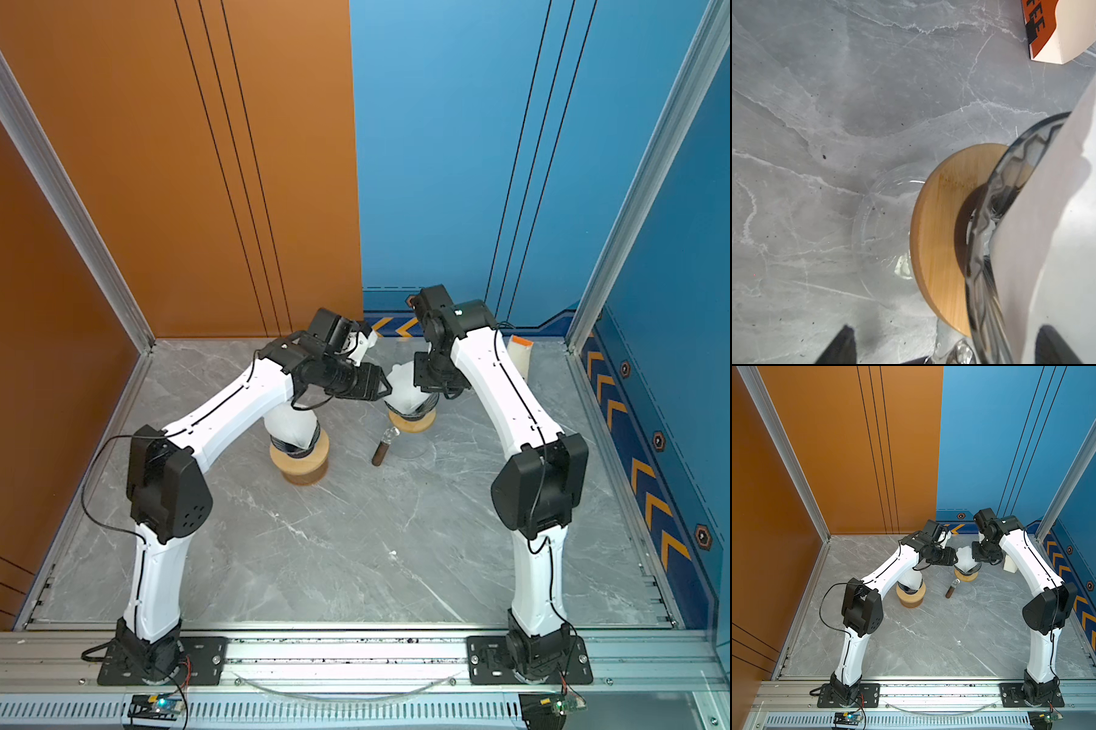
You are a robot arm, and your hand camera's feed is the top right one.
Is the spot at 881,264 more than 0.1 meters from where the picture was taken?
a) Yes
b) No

a

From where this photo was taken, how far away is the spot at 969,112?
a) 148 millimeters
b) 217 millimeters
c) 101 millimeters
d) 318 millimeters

d

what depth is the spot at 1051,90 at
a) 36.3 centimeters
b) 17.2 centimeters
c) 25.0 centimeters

a

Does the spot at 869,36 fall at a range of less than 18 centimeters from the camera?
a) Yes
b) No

b

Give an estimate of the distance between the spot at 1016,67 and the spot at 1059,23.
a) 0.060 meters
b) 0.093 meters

a

